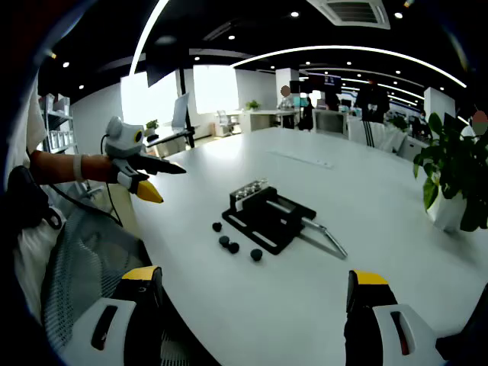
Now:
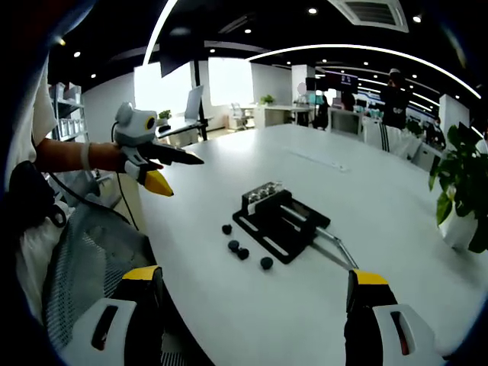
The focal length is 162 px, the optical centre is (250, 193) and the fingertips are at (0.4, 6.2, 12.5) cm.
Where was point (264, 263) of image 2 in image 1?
[254, 255]
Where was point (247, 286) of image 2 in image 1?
[239, 278]
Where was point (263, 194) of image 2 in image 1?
[249, 191]
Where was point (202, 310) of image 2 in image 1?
[197, 304]
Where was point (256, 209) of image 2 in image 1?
[243, 205]
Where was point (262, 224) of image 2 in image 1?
[250, 220]
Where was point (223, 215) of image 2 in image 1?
[212, 214]
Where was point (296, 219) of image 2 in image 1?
[282, 212]
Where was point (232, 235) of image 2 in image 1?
[222, 232]
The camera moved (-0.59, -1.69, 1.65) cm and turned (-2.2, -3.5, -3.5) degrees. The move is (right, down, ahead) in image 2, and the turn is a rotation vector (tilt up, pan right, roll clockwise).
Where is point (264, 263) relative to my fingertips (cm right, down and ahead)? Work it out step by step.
Match in image 1: (254, 255)
Lens distortion: too large to triangulate
Depth by eye ~ 22.3 cm
Right of the camera ~ 2.1 cm
Down from the camera ~ 10.3 cm
Offset = (right, down, depth) - fingertips = (2.1, 10.3, 22.3) - (0.4, 6.2, 12.5) = (1.7, 4.1, 9.8) cm
If I closed now, would that point be between the fingertips? no
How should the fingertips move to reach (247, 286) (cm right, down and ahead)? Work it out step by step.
Match in image 1: (239, 278)
Lens distortion: too large to triangulate
Depth by eye ~ 20.4 cm
Right of the camera ~ -0.5 cm
Down from the camera ~ 13.3 cm
Offset = (right, down, depth) - fingertips = (-0.5, 13.3, 20.4) - (0.4, 6.2, 12.5) = (-0.9, 7.1, 7.9) cm
If I closed now, would that point be between the fingertips? no
